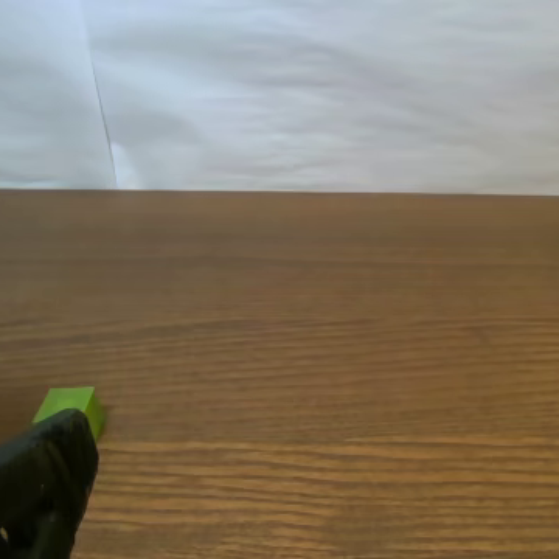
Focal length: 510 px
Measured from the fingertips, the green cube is 10.5 inches away.
